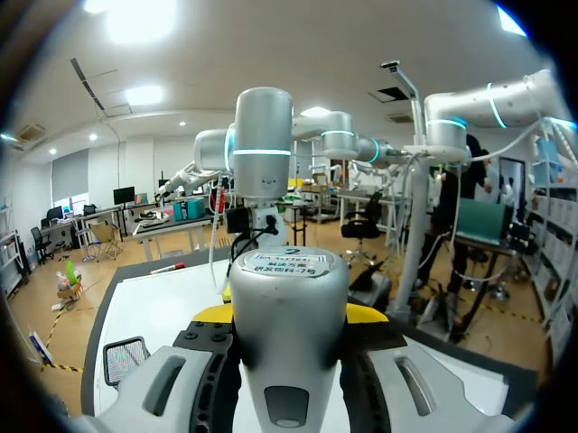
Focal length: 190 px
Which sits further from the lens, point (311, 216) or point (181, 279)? point (311, 216)
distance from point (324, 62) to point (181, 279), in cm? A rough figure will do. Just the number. 274
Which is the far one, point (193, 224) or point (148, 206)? point (148, 206)
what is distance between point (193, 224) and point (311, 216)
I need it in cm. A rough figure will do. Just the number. 343
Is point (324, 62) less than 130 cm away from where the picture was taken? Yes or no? no
